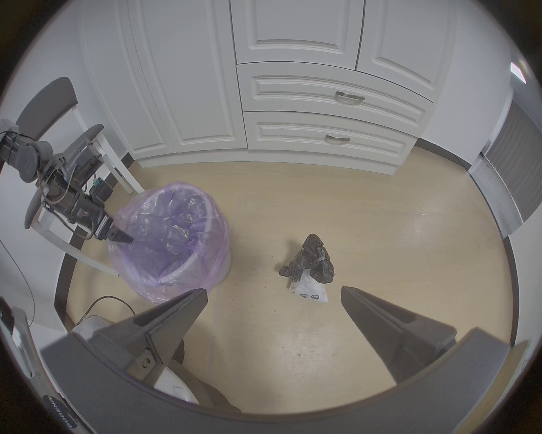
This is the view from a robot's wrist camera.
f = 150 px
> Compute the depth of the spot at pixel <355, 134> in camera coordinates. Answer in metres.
0.518m
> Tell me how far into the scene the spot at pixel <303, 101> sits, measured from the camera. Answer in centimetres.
44.4cm
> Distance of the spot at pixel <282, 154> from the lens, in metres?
0.671m
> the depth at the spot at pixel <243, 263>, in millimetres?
452mm
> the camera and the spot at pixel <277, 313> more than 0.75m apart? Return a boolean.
false
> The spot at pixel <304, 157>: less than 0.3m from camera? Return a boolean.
false
